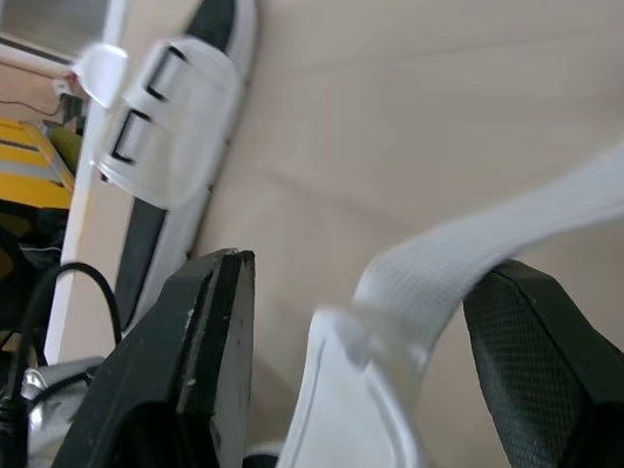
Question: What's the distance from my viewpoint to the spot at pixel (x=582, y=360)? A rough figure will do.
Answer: The spot at pixel (x=582, y=360) is at a depth of 6 cm.

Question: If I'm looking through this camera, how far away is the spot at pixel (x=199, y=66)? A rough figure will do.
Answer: The depth at the spot at pixel (x=199, y=66) is 27 cm.

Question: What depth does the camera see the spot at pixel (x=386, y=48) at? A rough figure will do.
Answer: The camera sees the spot at pixel (x=386, y=48) at a depth of 20 cm.

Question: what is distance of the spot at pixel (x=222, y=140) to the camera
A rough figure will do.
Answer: In this image, the depth of the spot at pixel (x=222, y=140) is roughly 30 cm.

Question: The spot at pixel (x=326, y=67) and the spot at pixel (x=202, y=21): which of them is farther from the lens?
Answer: Of the spot at pixel (x=326, y=67) and the spot at pixel (x=202, y=21), the more distant from the viewpoint is the spot at pixel (x=202, y=21).

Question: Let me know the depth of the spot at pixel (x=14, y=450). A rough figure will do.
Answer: The camera is separated from the spot at pixel (x=14, y=450) by 18 cm.

